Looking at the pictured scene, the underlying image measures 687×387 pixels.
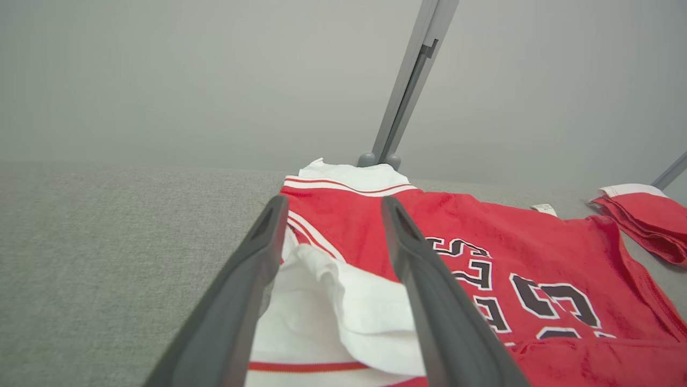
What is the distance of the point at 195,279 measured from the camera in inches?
7.12

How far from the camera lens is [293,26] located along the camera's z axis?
449 millimetres

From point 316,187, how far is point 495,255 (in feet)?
0.625

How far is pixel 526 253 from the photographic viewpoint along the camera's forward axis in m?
0.255

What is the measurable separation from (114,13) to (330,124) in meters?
0.408

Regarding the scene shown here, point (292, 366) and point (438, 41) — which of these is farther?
point (438, 41)

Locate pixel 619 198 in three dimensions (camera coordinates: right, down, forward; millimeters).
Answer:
(431, 21, 391)

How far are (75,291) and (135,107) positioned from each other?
45.3cm

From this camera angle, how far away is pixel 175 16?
1.349 feet

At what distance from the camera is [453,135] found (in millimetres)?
660

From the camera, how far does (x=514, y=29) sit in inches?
20.17

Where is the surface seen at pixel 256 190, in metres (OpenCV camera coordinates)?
(-0.092, 0.006, 0.277)

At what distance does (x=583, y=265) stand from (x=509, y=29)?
1.544 feet

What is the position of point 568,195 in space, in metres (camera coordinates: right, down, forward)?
(0.375, 0.018, 0.427)

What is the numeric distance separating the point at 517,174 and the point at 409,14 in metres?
0.592

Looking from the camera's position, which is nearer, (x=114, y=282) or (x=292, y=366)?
(x=292, y=366)

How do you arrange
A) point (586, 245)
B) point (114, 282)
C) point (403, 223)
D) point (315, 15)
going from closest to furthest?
point (403, 223) < point (114, 282) < point (586, 245) < point (315, 15)

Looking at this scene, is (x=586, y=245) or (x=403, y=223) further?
(x=586, y=245)

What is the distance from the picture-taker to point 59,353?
0.131 m

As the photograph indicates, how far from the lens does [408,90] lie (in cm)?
57.5

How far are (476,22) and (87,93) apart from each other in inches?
29.10

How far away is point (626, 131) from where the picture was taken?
2.435ft

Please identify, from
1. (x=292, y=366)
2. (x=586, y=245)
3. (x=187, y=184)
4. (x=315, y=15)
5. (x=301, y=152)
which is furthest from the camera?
(x=301, y=152)
